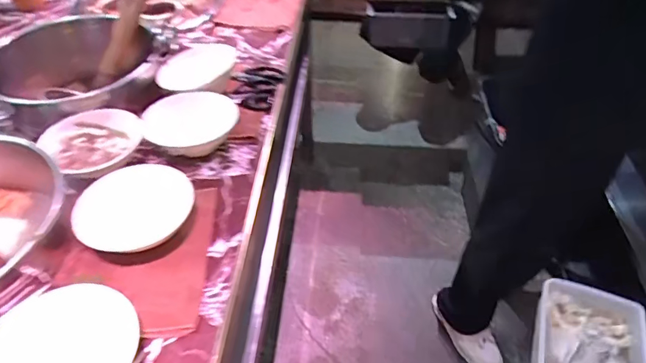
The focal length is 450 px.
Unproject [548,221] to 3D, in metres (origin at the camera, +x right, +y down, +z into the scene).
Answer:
(0.699, 0.124, 1.400)

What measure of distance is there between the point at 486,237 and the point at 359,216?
2.037ft

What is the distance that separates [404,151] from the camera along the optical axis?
7.296 feet

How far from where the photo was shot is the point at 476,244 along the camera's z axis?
1274 millimetres

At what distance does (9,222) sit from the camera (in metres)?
0.799

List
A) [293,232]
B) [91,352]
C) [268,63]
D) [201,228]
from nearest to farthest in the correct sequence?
[91,352] < [201,228] < [268,63] < [293,232]

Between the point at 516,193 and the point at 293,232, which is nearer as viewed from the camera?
the point at 516,193

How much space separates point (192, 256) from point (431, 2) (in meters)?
1.338

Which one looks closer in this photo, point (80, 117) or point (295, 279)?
point (80, 117)

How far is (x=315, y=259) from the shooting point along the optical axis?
1.653 m

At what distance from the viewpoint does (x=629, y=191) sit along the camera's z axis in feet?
3.350

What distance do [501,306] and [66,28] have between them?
54.93 inches

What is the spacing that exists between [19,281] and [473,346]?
122.1 cm

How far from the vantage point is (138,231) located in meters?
0.709

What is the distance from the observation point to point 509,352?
1456 mm

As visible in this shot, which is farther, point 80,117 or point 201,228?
point 80,117

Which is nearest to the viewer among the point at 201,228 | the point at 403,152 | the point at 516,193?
the point at 201,228

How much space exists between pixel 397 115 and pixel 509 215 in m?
1.316

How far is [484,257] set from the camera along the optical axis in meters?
1.306

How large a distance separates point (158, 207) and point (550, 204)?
1.151 meters

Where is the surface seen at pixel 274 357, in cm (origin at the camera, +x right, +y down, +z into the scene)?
(-14.7, 53.7, 137.7)

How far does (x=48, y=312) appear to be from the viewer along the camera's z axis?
590mm

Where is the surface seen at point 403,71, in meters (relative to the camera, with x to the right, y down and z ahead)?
(0.441, -0.601, 2.472)
